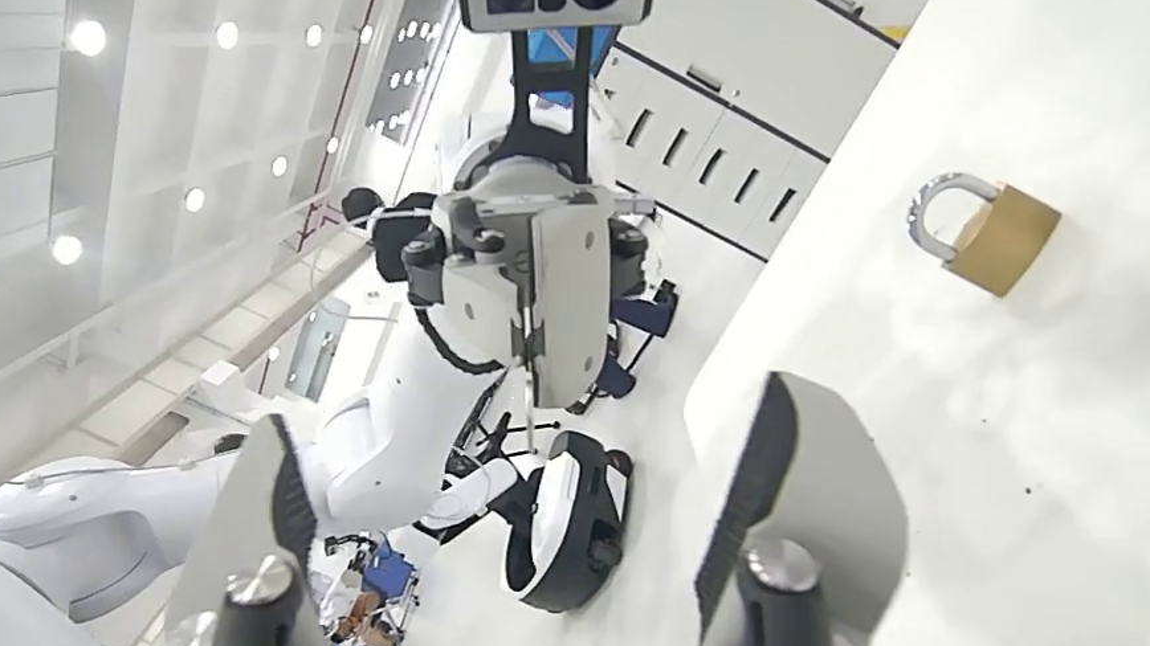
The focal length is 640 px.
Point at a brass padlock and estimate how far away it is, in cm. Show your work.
Position in the image: (1010, 228)
Edge pixels: (952, 272), (999, 186)
Size in pixels = sqrt((999 - 952)**2 + (272 - 186)**2) = 98 px
Actual size ~ 4.2 cm
Distance from the camera = focal length * actual size / size in pixels = 640 * 4.2 / 98 = 27.4 cm
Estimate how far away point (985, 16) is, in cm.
39.4
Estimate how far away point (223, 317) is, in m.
5.94
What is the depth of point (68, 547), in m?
0.50
